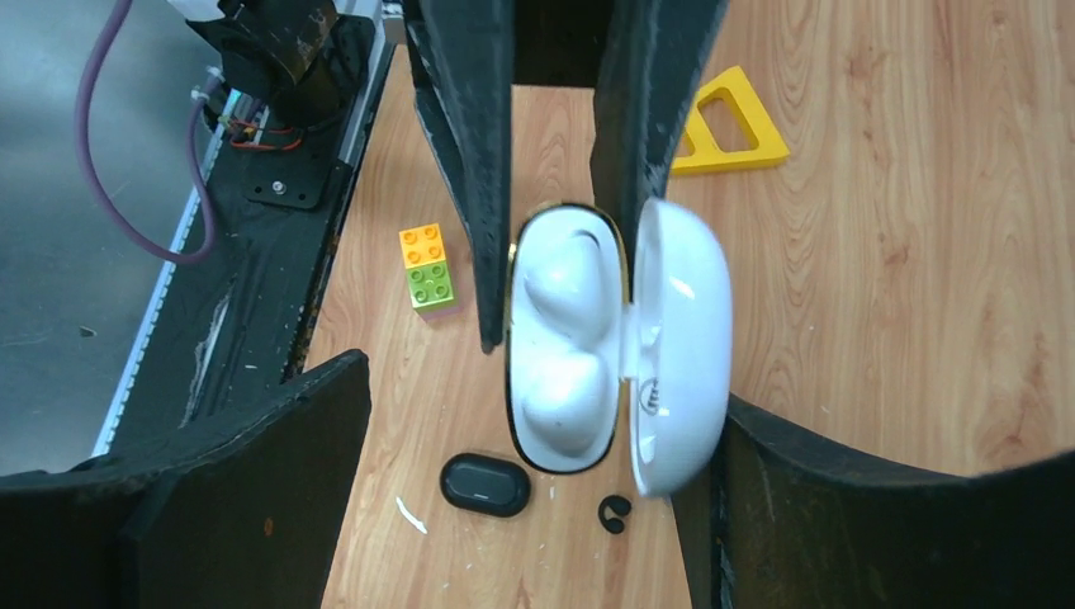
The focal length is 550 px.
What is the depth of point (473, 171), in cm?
10.2
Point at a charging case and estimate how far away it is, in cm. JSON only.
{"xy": [614, 349], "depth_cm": 10.0}
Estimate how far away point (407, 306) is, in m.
0.447
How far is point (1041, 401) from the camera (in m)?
0.414
